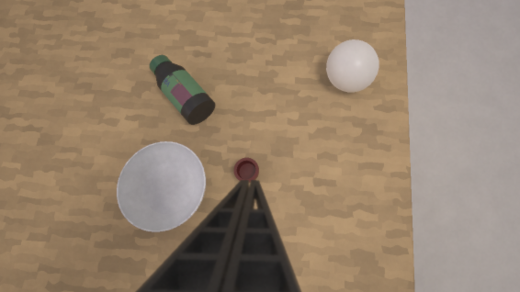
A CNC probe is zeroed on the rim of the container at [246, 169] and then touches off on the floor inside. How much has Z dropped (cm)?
1.3 cm
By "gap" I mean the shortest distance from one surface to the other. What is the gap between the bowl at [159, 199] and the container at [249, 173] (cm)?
3.5 cm
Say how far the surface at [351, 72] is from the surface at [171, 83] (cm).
23.0 cm
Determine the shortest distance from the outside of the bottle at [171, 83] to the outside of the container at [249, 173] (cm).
8.2 cm
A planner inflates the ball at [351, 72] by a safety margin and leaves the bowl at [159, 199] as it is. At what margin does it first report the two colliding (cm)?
19.7 cm
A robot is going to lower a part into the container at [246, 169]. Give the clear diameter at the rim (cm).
2.4 cm
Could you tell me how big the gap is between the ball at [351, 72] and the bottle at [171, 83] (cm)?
15.5 cm
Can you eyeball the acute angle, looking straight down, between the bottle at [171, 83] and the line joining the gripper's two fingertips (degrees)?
48 degrees
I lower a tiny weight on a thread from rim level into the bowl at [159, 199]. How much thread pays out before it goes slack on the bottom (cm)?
2.4 cm
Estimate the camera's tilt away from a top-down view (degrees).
17 degrees
